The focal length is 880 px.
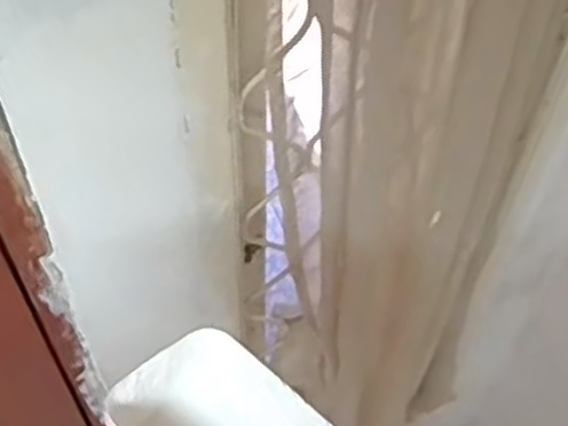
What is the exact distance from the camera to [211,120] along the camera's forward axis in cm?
81.2

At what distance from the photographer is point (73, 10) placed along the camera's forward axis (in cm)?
64.4

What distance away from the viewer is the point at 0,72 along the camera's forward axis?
0.66m

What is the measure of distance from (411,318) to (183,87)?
58.2 centimetres

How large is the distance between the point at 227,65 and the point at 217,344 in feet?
0.86

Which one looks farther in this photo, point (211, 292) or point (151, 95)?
point (211, 292)

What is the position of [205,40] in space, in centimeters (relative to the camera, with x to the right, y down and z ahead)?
(-6.5, -14.0, 72.4)

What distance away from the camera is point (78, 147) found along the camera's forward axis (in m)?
0.78

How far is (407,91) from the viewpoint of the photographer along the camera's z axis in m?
0.88

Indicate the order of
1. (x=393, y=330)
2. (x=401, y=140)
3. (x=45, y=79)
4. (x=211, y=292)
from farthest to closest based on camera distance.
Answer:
1. (x=393, y=330)
2. (x=211, y=292)
3. (x=401, y=140)
4. (x=45, y=79)

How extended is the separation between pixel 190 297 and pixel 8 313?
23.2 cm

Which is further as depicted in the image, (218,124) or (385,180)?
(385,180)

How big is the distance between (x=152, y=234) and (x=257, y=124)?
0.563ft

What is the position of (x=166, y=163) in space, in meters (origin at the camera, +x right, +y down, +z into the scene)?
(-0.113, -0.048, 0.839)

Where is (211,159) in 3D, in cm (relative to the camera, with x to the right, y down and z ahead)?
(-7.2, -5.2, 86.1)

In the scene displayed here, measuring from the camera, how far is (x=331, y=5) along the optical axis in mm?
731

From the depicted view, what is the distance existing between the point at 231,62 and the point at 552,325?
865mm

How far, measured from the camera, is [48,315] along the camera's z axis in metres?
0.97

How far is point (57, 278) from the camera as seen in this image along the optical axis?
36.21 inches

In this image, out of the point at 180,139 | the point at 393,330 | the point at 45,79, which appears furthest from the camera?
the point at 393,330

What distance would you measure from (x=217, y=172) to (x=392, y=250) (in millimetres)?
268

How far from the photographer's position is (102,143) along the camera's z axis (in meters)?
0.79
